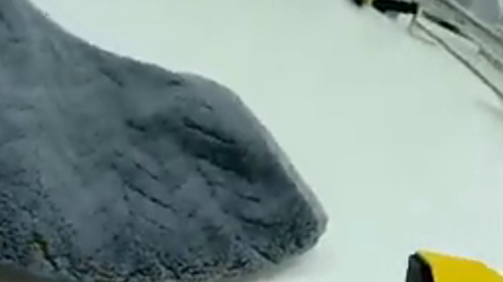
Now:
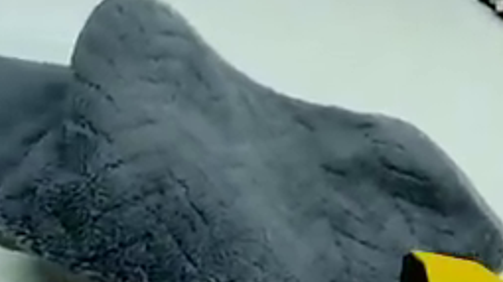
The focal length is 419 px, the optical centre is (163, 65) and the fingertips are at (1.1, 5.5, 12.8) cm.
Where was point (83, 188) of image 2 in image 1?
out of view
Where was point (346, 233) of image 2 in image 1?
[135, 188]
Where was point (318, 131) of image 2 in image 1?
[127, 86]
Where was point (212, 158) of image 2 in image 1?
out of view
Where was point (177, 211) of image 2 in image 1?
out of view
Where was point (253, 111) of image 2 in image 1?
[59, 59]
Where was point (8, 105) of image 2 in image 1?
out of view
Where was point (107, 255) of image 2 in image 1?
out of view
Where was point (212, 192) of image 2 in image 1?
out of view
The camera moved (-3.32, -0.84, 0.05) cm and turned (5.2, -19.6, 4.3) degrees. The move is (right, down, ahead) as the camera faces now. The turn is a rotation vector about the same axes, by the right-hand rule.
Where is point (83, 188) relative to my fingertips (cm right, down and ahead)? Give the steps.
In image 1: out of view, so can't triangulate
Depth by eye ≈ 15.2 cm
Right of the camera ≈ -3.0 cm
Down from the camera ≈ 4.6 cm
Offset = (right, down, depth) - fingertips = (-3.0, 4.6, 15.2) - (1.1, 5.5, 12.8) = (-4.1, -0.9, 2.4) cm
Between the fingers? no
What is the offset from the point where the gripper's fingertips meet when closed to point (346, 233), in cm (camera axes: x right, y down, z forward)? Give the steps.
In image 1: (135, 188)
Lens distortion: too large to triangulate
Depth by eye ≈ 18.1 cm
Right of the camera ≈ 9.0 cm
Down from the camera ≈ 8.3 cm
Offset = (right, down, depth) - fingertips = (9.0, 8.3, 18.1) - (1.1, 5.5, 12.8) = (7.9, 2.8, 5.3) cm
Between the fingers? no
